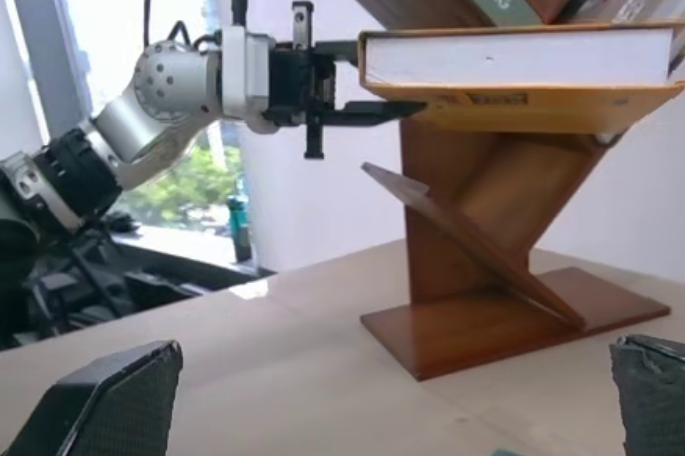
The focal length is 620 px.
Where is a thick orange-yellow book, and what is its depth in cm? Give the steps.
Position in the image: (574, 77)
Opposite edges: (365, 87), (670, 76)
Size in pixels = sqrt((670 - 365)**2 + (87 - 76)**2) = 305 px
True size ~ 17.1 cm
Depth = focal length * true size / size in pixels = 620 * 17.1 / 305 = 34.8 cm
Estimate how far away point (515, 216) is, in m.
0.584
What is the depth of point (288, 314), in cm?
74.4
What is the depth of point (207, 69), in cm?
42.2
